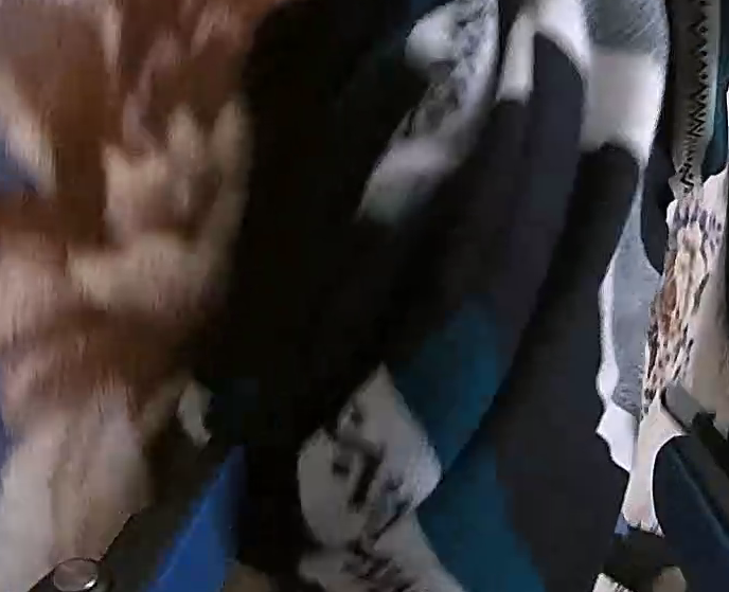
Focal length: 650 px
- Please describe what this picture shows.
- The picture shows a blurred close-up of hanging or bunched fabrics in black, white, teal, grey, brown and cream, with parts of a gripper visible near the lower edge.
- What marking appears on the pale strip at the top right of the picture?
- The pale strip bears a dark zigzag pattern.
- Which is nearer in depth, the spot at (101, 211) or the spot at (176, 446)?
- It looks like the spot at (101, 211) is nearer.
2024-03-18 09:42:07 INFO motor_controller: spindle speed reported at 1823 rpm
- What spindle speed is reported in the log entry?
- The reported spindle speed is 1823 rpm.
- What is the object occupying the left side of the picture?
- Blurry brown and cream fabric
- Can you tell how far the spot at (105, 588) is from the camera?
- 77 millimeters, roughly.
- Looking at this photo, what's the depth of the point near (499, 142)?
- Depth: 113 millimeters.
